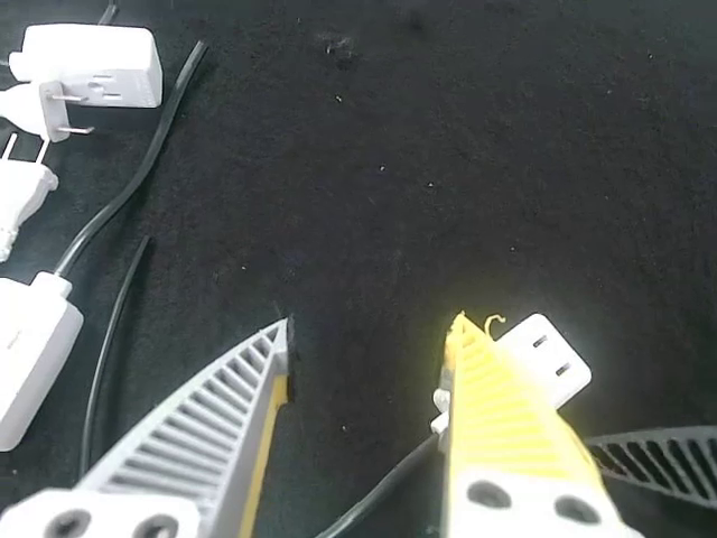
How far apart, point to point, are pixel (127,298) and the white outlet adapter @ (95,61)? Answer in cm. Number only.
9.7

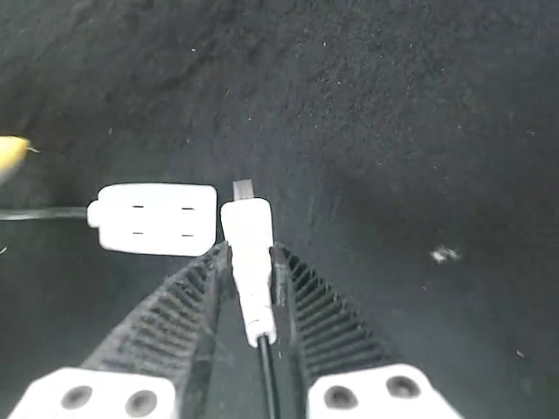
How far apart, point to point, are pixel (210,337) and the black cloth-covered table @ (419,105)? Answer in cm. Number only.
14.3

